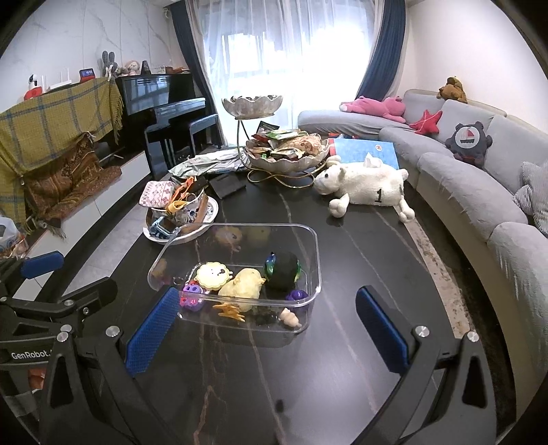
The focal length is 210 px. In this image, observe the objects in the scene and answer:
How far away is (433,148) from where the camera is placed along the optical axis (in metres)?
1.03

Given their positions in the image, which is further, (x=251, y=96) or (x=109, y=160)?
(x=109, y=160)

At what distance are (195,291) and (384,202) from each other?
51.1 centimetres

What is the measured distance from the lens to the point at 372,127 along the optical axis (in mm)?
1604

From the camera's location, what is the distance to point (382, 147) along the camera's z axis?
641 mm

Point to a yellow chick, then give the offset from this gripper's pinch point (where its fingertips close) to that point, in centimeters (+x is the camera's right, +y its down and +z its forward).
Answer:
[243, 282], offset (-3.7, 5.1, 16.8)

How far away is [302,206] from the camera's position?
555 millimetres

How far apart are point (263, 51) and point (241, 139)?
1284mm

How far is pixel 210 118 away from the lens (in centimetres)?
219.2

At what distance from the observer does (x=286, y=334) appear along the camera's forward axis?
0.28m

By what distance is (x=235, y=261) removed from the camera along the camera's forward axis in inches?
15.85

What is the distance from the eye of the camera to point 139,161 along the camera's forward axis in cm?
143.5

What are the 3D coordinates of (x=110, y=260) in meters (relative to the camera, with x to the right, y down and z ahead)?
(-0.968, 0.231, 1.008)

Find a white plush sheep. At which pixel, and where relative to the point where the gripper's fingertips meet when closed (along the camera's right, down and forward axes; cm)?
[363,187], offset (25.0, -13.1, 38.1)

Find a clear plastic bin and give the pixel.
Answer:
(313, 246)

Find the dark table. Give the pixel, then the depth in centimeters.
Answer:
(360, 240), 43.2 centimeters

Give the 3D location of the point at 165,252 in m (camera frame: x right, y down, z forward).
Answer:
(-0.162, 0.046, 0.303)

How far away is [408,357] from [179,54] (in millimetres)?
3270

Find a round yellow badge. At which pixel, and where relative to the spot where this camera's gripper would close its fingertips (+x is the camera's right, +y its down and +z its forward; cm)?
(212, 276), offset (-9.4, 5.2, 20.6)

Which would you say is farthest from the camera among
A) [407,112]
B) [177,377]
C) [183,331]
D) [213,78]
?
[213,78]

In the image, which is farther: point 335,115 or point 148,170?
point 335,115

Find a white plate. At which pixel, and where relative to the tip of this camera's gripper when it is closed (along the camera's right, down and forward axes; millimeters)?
[212, 215], offset (-141, -55, 385)

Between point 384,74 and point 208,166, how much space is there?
2.68 metres
